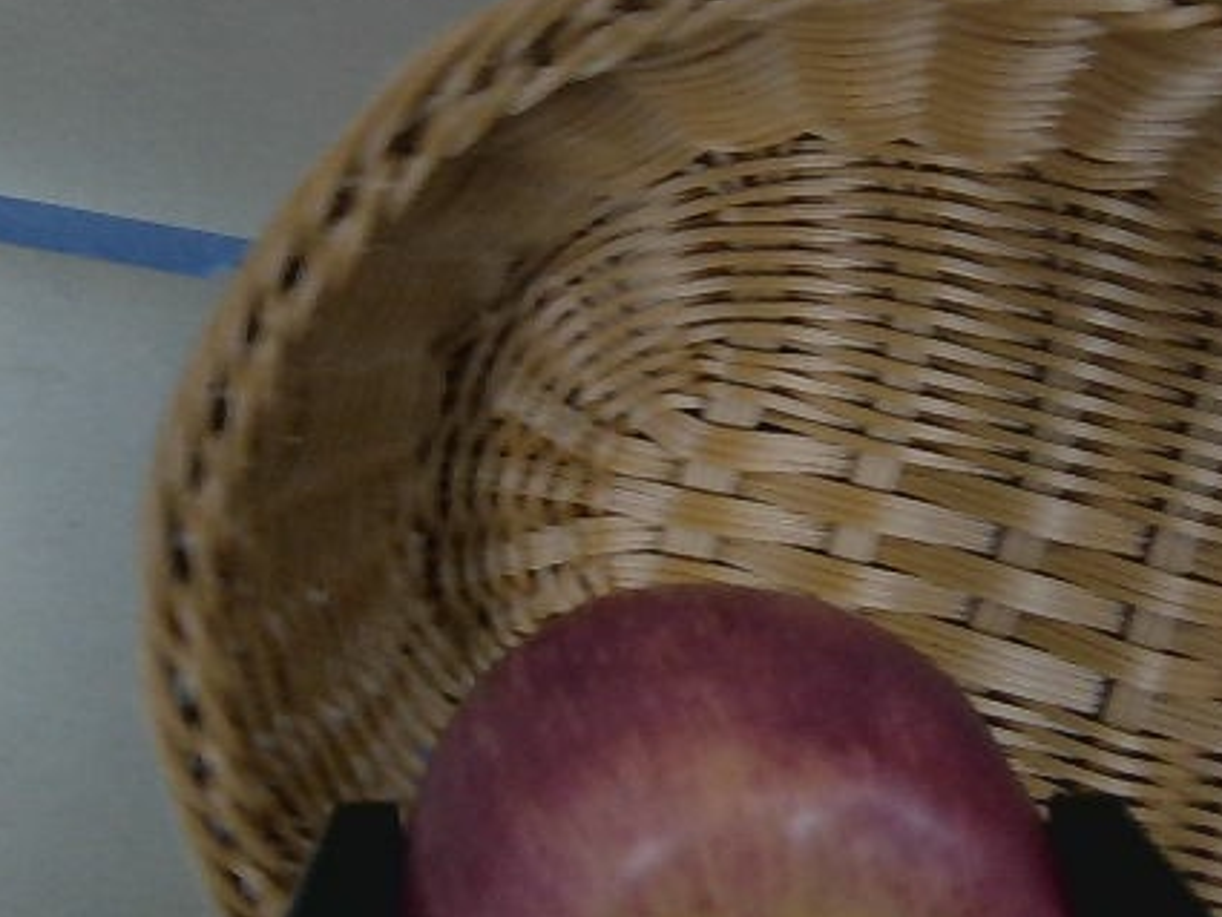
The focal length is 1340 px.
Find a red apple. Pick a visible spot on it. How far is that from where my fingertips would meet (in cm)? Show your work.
Where the fingertips would meet: at (719, 852), depth ≈ 16.0 cm
Red apple: at (720, 829), depth ≈ 11.7 cm
Ahead = object depth - fingertip depth = 11.7 - 16.0 = -4.3 cm
Right of the fingertips ≈ -0.3 cm
Down from the fingertips ≈ -1.7 cm
Distance = sqrt(ahead^2 + right^2 + down^2) = sqrt((-4.3)^2 + (-0.3)^2 + (-1.7)^2) = 4.6 cm
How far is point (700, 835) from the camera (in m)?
0.117
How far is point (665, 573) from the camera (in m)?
0.280
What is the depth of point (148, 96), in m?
0.280
